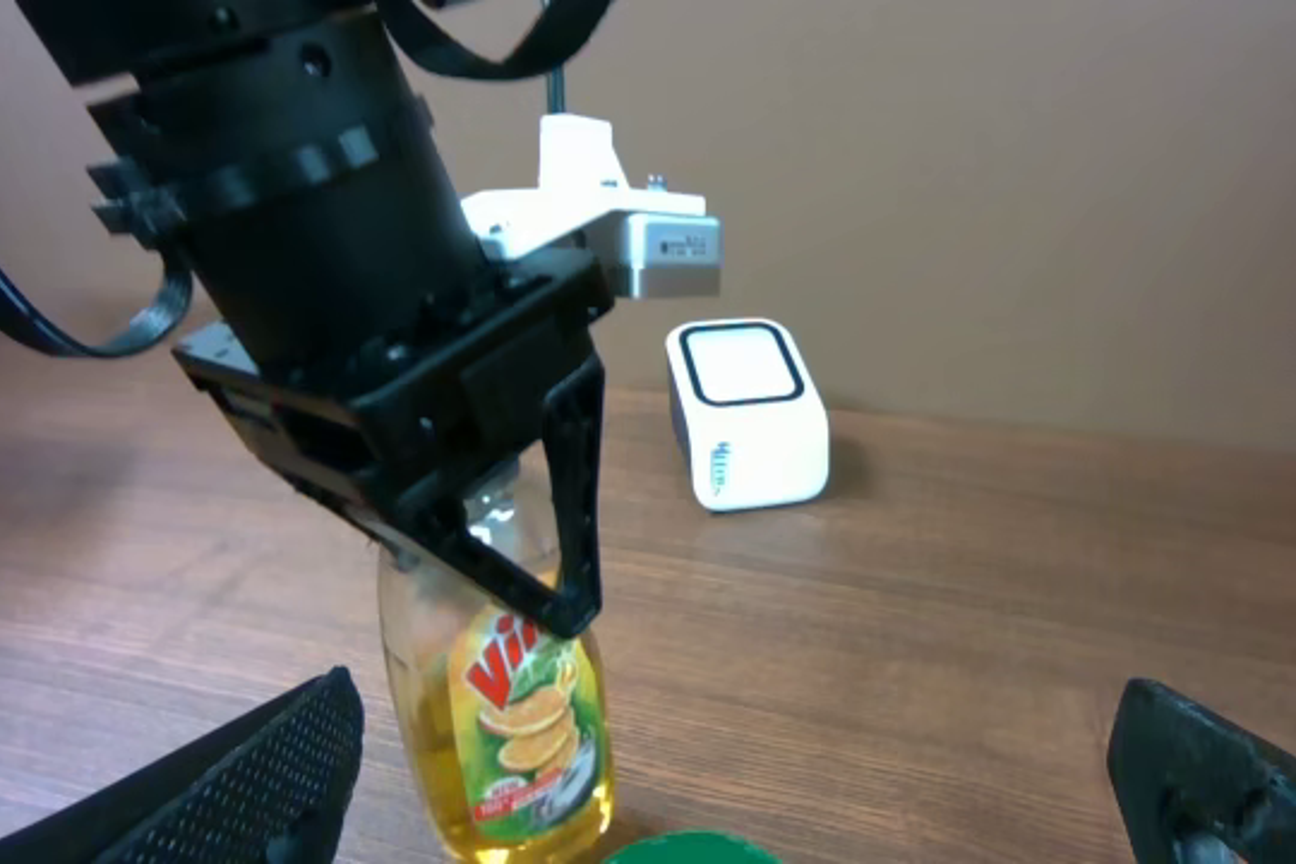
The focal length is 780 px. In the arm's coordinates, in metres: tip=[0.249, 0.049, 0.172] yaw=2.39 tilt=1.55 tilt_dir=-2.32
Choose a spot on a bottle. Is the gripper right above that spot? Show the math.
Bottle: at (495, 682)
Going straight down, the gripper lands: below the picture
Gap right in the picture ≈ -0.065 m
Gap up in the picture ≈ 0.089 m
Picture right, in the arm's axes = (cos(yaw), sin(yaw)) = (cos(2.39), sin(2.39)) = (-0.731, 0.683)
Picture up, in the arm's axes = (-sin(yaw), cos(yaw)) = (-0.683, -0.731)
Move = gap right · picture right + gap up · picture up = -0.065 · (-0.731, 0.683) + 0.089 · (-0.683, -0.731) = (-0.013, -0.109) m
Goal = tip + move = (0.249, 0.049) + (-0.013, -0.109) = (0.236, -0.060) m
Length of the move = √((-0.013)² + (-0.109)²) = 0.110 m
Lined up (within 0.02 m)? 0.110 ≥ 0.02, so no
